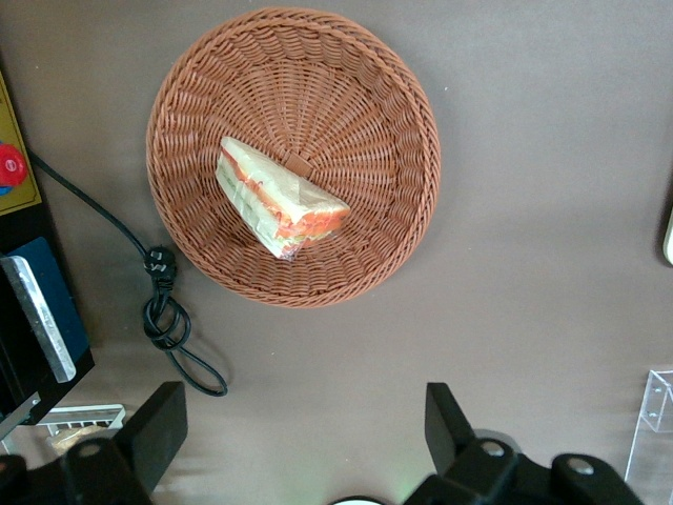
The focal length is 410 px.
The sandwich: left or right of the hand?
Answer: left
Does the basket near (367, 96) appear on the left or right relative to the tool tip?
Answer: right
How far is the sandwich beyond where the jaws currently end, along the gripper axis (centimetres)?
Answer: ~21.8 centimeters
Is the basket beyond where the jaws end up after a 42 centimeters advance along their pointing direction? True or false?
Answer: false
